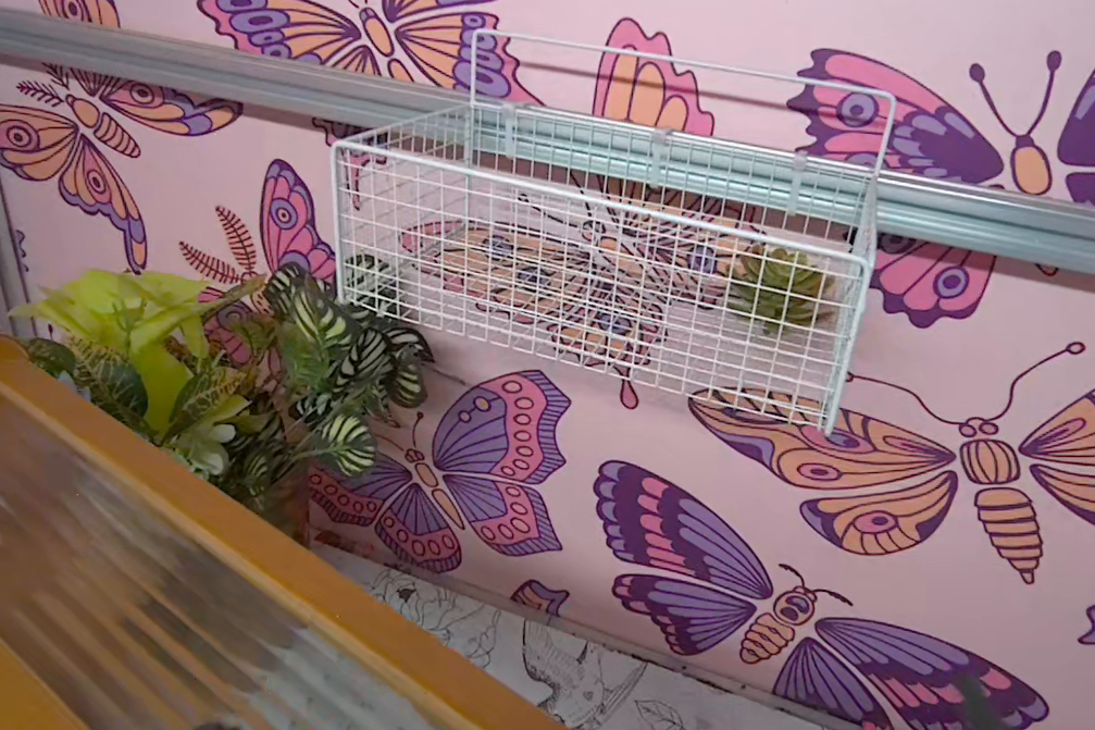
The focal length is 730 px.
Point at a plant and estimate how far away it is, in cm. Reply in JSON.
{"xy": [233, 384], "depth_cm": 50.7}
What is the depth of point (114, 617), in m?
0.254
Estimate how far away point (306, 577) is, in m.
0.274
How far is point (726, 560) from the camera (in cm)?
61.1
